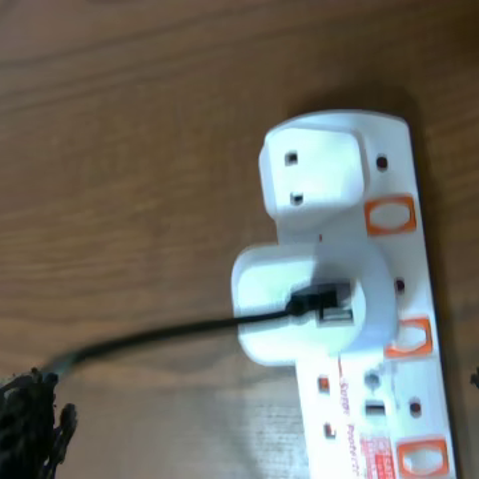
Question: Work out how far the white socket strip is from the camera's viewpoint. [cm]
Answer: 19.7

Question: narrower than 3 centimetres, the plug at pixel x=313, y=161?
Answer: no

